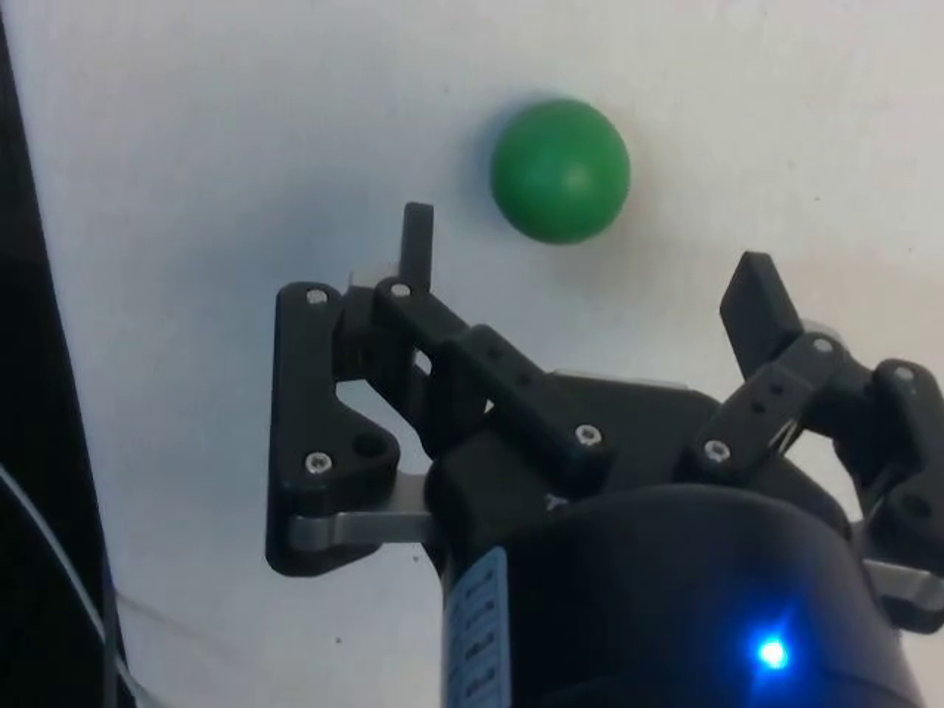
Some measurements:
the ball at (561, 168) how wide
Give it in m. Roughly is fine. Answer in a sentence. The width across the ball at (561, 168) works out to 0.04 meters.
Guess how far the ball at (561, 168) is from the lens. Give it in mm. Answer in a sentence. The distance between the lens and the ball at (561, 168) is 261 millimeters.
